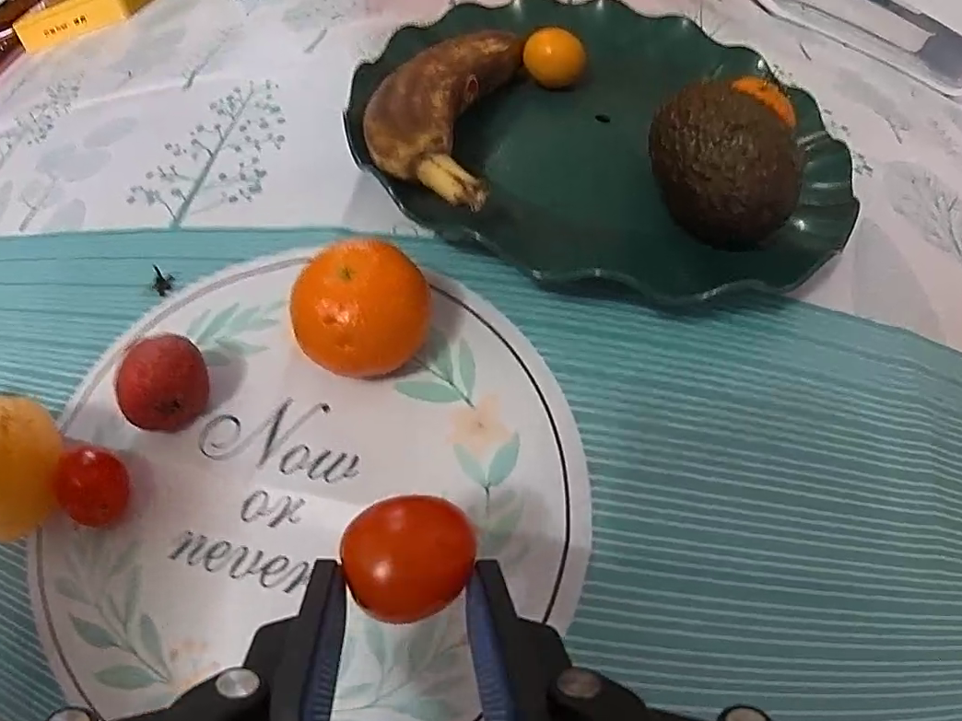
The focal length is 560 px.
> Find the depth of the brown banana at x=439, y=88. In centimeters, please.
19.8 centimeters, roughly.
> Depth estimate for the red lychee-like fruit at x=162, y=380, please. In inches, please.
The camera is 6.7 inches from the red lychee-like fruit at x=162, y=380.
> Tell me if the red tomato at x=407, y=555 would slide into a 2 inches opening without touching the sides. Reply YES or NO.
YES
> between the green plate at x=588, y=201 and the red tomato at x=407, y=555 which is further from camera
My answer is the green plate.
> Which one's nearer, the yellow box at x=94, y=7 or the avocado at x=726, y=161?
The avocado.
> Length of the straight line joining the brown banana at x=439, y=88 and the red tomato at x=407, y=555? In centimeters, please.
Roughly 18.6 centimeters.
